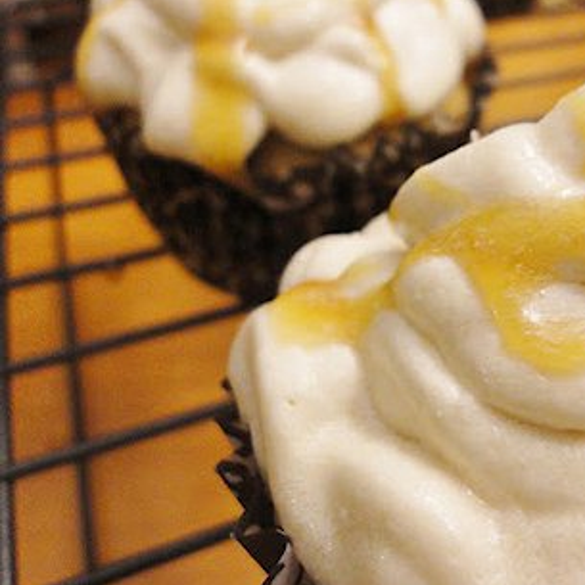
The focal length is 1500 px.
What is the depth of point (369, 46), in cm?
24.8
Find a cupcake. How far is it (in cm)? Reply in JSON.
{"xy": [277, 71], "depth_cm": 24.6}
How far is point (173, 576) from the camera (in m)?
0.237
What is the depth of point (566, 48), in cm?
37.1
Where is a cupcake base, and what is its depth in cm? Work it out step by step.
Position in the image: (280, 192)
Edges: (150, 219), (476, 123)
Size in pixels = √((476 - 150)² + (219 - 123)²) = 340 px
Physical size ≈ 5.9 cm
Depth = focal length · physical size / size in pixels = 1500 · 5.9 / 340 = 26.0 cm
